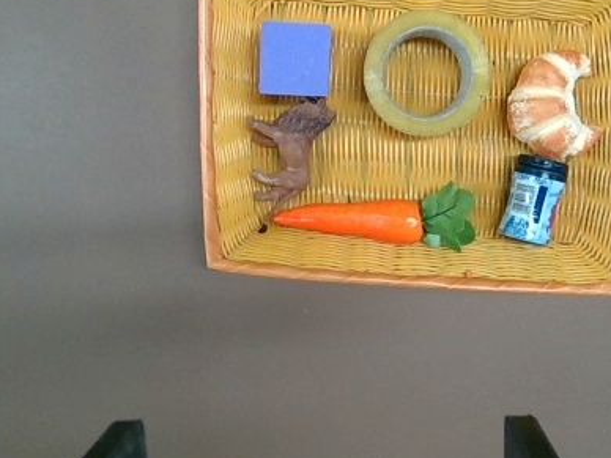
If a list named the yellow basket seen at (529, 7) as the bulky one and the tape seen at (438, 25) as the compact one, would the list contain an error?

no

If my eyes are on the croissant seen at (544, 120) and I'm where the camera is, should I glance left or right to spot the tape seen at (438, 25)?

left

In the sentence 'the yellow basket seen at (529, 7) is ___ than the tape seen at (438, 25)', which word makes the sentence true, bigger or smaller?

bigger

Which side of the tape seen at (438, 25) would I tap, right or left as seen in the image, to move it farther from the croissant seen at (544, 120)?

right

If the right half of the photo were blacked out, could you still see the part of the yellow basket seen at (529, 7)?

no

Sorting the croissant seen at (544, 120) and the tape seen at (438, 25) by pixel row counted from the top, smallest first, which ends up first in the list: the tape seen at (438, 25) or the croissant seen at (544, 120)?

the tape

